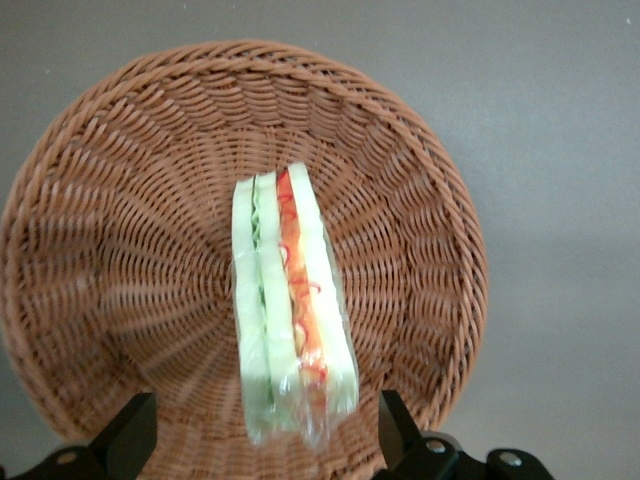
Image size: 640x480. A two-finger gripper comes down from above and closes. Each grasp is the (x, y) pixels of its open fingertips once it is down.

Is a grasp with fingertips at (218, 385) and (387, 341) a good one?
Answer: Yes

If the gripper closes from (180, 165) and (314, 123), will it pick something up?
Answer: No

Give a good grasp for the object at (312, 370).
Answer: [[221, 319], [359, 298]]

